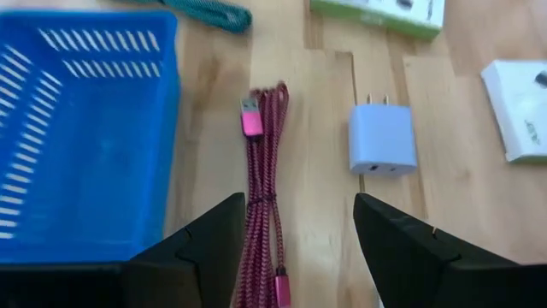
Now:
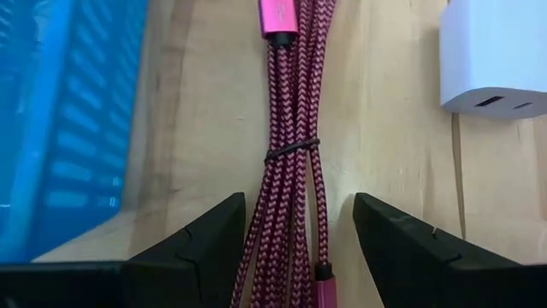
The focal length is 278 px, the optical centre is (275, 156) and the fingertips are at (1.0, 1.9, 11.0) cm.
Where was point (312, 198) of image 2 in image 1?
[273, 229]
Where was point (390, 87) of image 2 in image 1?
[321, 158]
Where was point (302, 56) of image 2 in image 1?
[265, 146]
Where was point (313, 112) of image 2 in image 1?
[272, 178]
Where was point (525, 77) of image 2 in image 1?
[392, 154]
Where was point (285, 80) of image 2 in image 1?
[256, 160]
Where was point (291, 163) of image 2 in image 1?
[260, 208]
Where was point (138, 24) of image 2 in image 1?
[173, 131]
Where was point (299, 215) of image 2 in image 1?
[264, 241]
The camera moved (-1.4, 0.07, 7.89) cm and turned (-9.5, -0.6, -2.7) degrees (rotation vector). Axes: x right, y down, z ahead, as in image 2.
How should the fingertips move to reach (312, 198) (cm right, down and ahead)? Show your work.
Match in image 1: (273, 229)
Lens distortion: small
With the camera's turn undone = (273, 229) rotated by (9.5, 0.6, 2.7) degrees = (274, 181)
Disparity in x = 274 - 312 = -38 px
Pixels from centre = 274 - 275 = -1 px
Depth = (focal length × move right - pixels from centre × move ahead) / disparity = (278 × (-1.4) - (-1) × 7.89) / (-38) = (-389.2 - (-7.89)) / (-38) = -381.31 / (-38) = 10.0 cm
Right of the camera = (x - centre x) × depth / focal length = (312 - 275) × 10.0 / 278 = 1.3 cm
Down from the camera = (y - centre y) × depth / focal length = (198 - 156) × 10.0 / 278 = 1.5 cm
From the fingertips = (right, down, depth) - fingertips = (1.3, 1.5, 10.0) - (1.0, 1.9, 11.0) = (0.3, -0.4, -1.0) cm
Would the fingertips close on that exact spot? yes
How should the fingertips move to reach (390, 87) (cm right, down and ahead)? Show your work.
Match in image 1: (321, 158)
Lens distortion: small
With the camera's turn undone = (321, 158) rotated by (9.5, 0.6, 2.7) degrees = (326, 114)
Disparity in x = 326 - 390 = -64 px
Pixels from centre = 326 - 275 = 51 px
Depth = (focal length × move right - pixels from centre × move ahead) / disparity = (278 × (-1.4) - 51 × 7.89) / (-64) = (-389.2 - 402.39) / (-64) = -791.59 / (-64) = 12.4 cm
Right of the camera = (x - centre x) × depth / focal length = (390 - 275) × 12.4 / 278 = 5.1 cm
Down from the camera = (y - centre y) × depth / focal length = (87 - 156) × 12.4 / 278 = -3.1 cm
From the fingertips = (right, down, depth) - fingertips = (5.1, -3.1, 12.4) - (1.0, 1.9, 11.0) = (4.1, -5.0, 1.4) cm
Would the fingertips close on that exact spot? no
